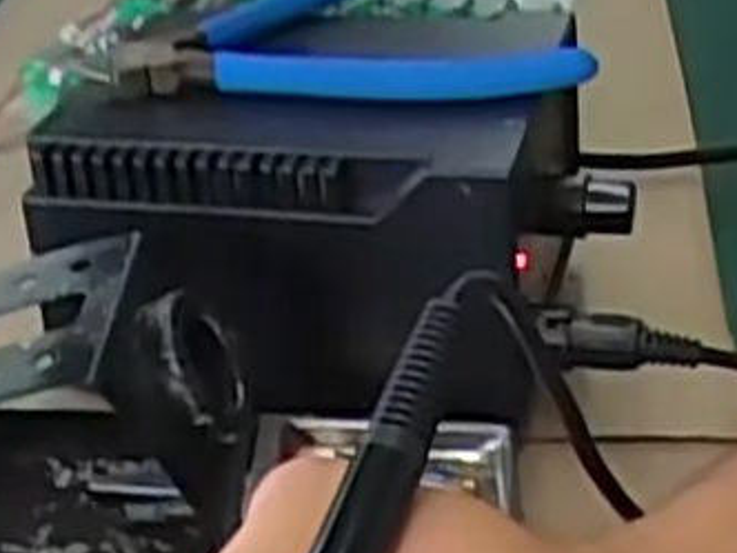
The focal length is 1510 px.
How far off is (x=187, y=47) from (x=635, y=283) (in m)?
0.178

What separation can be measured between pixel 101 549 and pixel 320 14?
19.3 centimetres

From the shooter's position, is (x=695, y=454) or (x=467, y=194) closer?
(x=467, y=194)

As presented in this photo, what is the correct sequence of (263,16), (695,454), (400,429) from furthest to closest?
(263,16), (695,454), (400,429)

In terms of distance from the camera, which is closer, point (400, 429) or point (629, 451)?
point (400, 429)

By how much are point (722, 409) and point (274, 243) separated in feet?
0.432

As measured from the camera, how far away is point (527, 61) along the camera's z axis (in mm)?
414

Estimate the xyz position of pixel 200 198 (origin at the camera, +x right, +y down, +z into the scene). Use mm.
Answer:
(-44, -21, 400)

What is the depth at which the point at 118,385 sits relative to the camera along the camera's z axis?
0.342 meters

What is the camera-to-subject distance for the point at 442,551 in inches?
10.20

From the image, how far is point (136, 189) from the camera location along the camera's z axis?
1.326ft

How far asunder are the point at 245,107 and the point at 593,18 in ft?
1.386

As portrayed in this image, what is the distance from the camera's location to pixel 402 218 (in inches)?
15.46

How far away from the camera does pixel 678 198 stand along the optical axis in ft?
1.765

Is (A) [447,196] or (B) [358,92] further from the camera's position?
(B) [358,92]

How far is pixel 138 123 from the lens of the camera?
417 millimetres

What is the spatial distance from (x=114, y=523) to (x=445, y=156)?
0.129 metres

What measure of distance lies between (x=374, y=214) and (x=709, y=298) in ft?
0.598

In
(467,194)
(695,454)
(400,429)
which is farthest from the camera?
(695,454)

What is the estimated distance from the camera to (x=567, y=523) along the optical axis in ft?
1.439

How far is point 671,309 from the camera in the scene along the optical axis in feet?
1.726

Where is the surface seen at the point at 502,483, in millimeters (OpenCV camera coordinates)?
(36, 55, 403)

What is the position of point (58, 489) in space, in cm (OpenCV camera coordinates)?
(-8.4, 5.8, 40.9)
